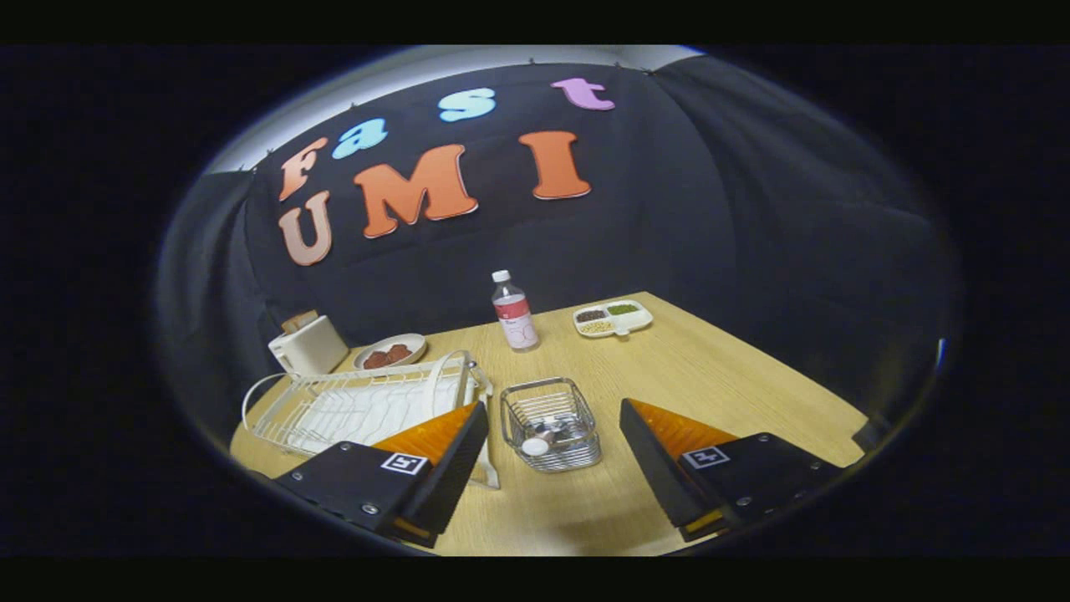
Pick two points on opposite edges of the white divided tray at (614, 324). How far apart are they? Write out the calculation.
Physical size ≈ 15.8 cm
Opposite edges: (575, 327), (649, 312)
Apparent size = √((649 − 575)² + (327 − 312)²) = 76 px
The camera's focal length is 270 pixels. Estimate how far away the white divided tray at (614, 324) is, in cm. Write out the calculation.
Distance = focal length × physical size / apparent size = 270 × 15.8 / 76 = 56.1 cm
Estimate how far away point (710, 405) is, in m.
0.272
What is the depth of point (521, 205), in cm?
63.8
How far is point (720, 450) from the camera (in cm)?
7.3
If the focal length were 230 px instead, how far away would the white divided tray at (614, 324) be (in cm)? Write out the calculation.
Distance = focal length × physical size / apparent size = 230 × 15.8 / 76 = 47.8 cm
